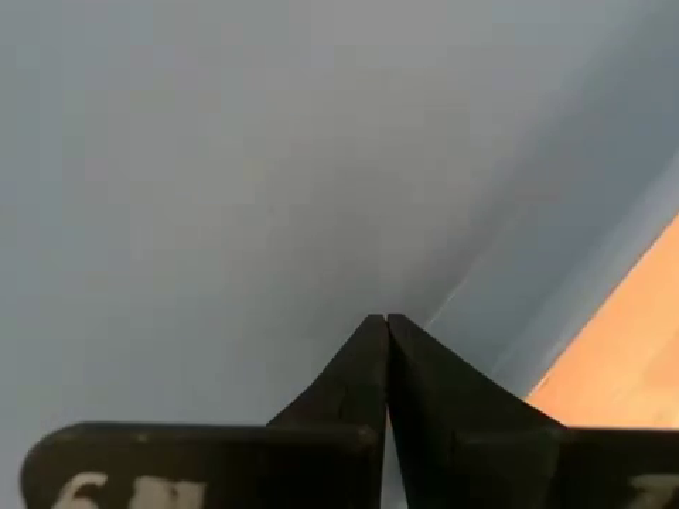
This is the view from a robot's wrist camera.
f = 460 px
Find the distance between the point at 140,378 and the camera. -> 4.6 inches.
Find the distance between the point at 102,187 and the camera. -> 4.4 inches.
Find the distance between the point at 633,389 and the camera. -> 5.1 inches.
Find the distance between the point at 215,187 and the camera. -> 4.5 inches.
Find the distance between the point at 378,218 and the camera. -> 4.7 inches.
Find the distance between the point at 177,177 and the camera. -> 4.5 inches.
